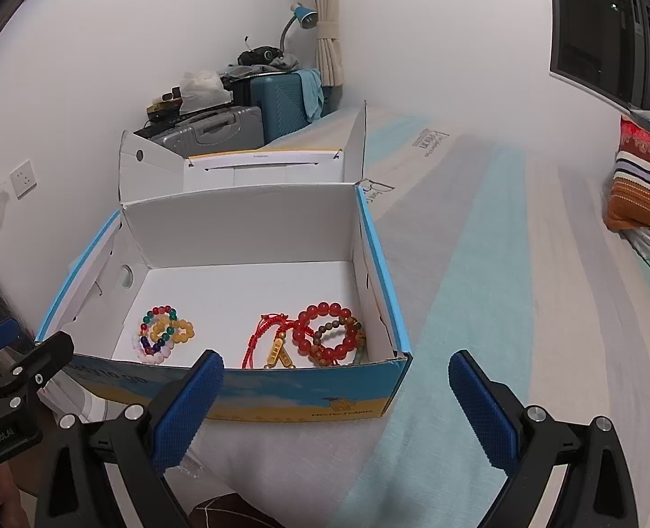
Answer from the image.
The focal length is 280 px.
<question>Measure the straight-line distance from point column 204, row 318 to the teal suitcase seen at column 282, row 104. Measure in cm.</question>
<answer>97.7</answer>
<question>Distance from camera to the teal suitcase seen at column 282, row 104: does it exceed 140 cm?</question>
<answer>no</answer>
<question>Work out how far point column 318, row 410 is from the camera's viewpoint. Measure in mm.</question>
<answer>204</answer>
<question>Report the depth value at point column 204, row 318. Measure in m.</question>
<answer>0.321</answer>
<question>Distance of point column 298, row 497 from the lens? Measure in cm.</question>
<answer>17.4</answer>
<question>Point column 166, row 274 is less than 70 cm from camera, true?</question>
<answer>yes</answer>
